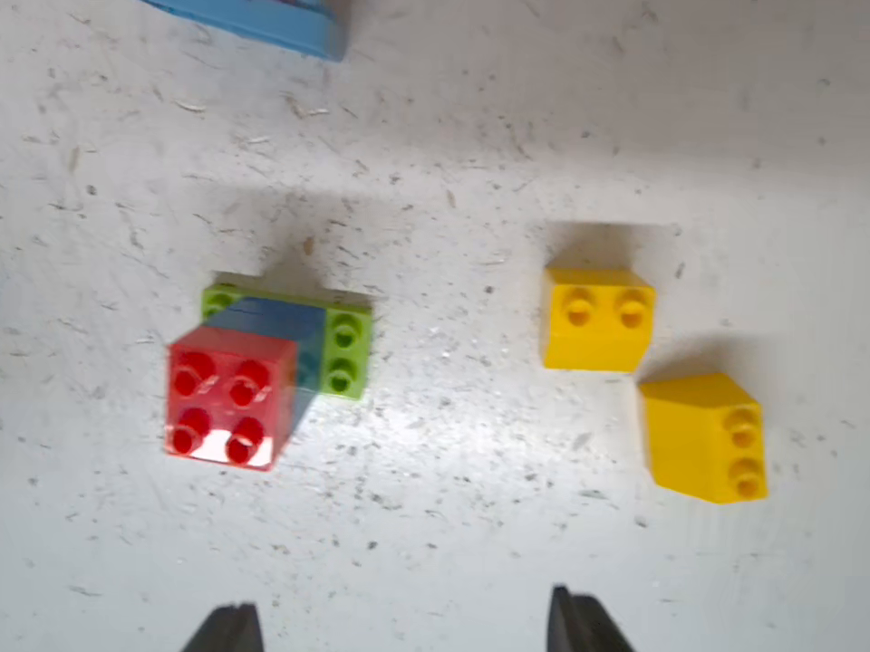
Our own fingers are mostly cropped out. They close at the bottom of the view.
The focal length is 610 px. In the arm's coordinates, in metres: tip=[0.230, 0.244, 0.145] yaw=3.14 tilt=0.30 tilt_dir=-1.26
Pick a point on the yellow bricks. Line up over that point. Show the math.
Yellow bricks: pixel (599, 320)
Spot straight below the gripper: (433, 368)
Error right in the image ~ 0.054 m
Error up in the image ~ 0.026 m
Image right, in the arm's axes = (cos(yaw), sin(yaw)) = (cos(3.14), sin(3.14)) = (-1.000, 0.002)
Image up, in the arm's axes = (-sin(yaw), cos(yaw)) = (-0.002, -1.000)
Move = error right * image right + error up * image up = 0.054 * (-1.000, 0.002) + 0.026 * (-0.002, -1.000) = (-0.054, -0.026) m
Target = tip + move = (0.230, 0.244) + (-0.054, -0.026) = (0.176, 0.218) m
Distance to move = sqrt((-0.054)**2 + (-0.026)**2) = 0.060 m
Lined up before the move (within 0.02 m)? 0.060 >= 0.02, so no
